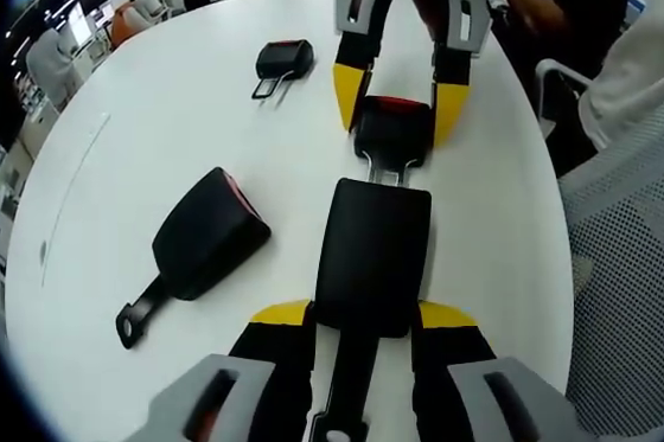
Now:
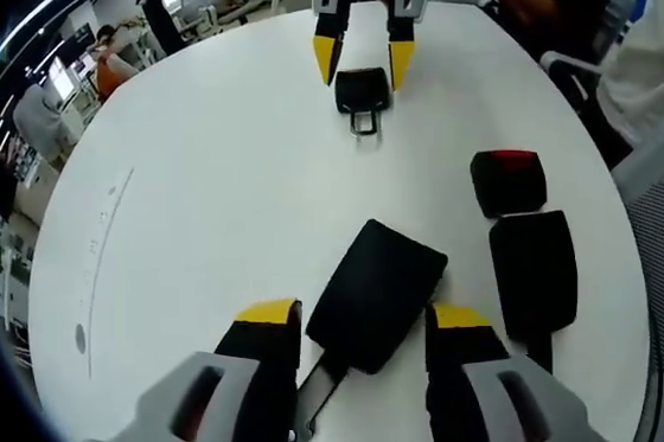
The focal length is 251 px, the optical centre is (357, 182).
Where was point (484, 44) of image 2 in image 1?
hidden
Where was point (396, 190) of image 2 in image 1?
[271, 146]
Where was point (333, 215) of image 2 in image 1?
[216, 160]
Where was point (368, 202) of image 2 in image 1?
[244, 152]
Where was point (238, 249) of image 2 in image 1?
[149, 178]
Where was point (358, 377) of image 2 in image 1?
[183, 300]
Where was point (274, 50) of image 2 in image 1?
[248, 20]
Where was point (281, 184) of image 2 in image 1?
[194, 131]
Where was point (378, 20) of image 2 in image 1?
hidden
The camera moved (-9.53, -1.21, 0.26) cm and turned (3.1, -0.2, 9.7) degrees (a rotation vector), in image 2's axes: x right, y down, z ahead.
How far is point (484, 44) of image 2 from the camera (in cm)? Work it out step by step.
Match in image 1: hidden, so can't triangulate
Depth by eye ≈ 30.3 cm
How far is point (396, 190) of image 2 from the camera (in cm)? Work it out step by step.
Match in image 1: (271, 146)
Lens distortion: small
With the camera's turn undone = (271, 146) rotated by (-3.1, 0.2, -9.7) degrees = (269, 175)
Shift in x = 269 - 396 = -127 px
Pixels from centre = 269 - 357 = -88 px
Depth = (focal length * move right - pixels from centre * move ahead) / shift = (251 * (-9.53) - (-88) * 0.26) / (-127) = (-2392.03 - (-22.88)) / (-127) = -2369.15 / (-127) = 18.7 cm
